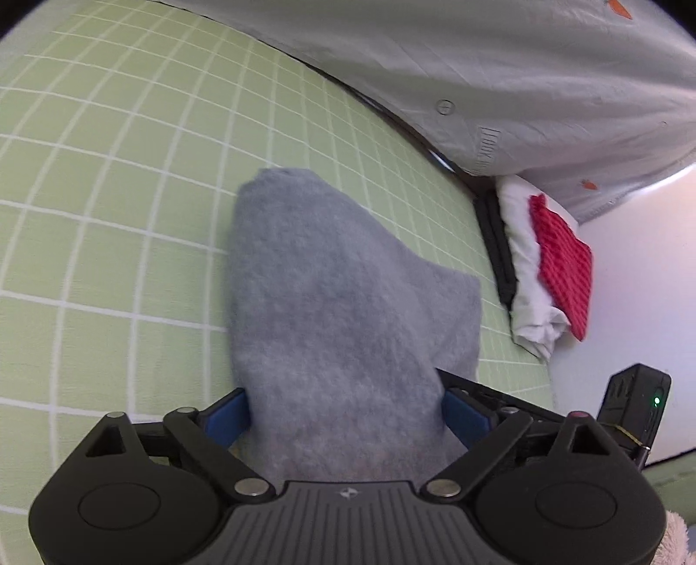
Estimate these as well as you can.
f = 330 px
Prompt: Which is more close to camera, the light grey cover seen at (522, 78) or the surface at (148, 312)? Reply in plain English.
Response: Of the two, the light grey cover seen at (522, 78) and the surface at (148, 312), the one nearest the camera is the surface at (148, 312).

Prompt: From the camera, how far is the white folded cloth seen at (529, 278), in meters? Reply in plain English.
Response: The camera is separated from the white folded cloth seen at (529, 278) by 0.473 meters.

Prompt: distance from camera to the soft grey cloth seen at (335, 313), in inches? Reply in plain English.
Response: From where the picture was taken, the soft grey cloth seen at (335, 313) is about 5.4 inches away.

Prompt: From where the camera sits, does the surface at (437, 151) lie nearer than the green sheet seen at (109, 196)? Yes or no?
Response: No.

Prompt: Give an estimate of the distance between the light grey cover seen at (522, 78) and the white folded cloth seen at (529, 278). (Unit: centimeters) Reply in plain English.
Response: The real-world distance between the light grey cover seen at (522, 78) and the white folded cloth seen at (529, 278) is approximately 32.7 centimeters.

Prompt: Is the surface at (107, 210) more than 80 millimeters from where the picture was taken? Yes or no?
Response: Yes.

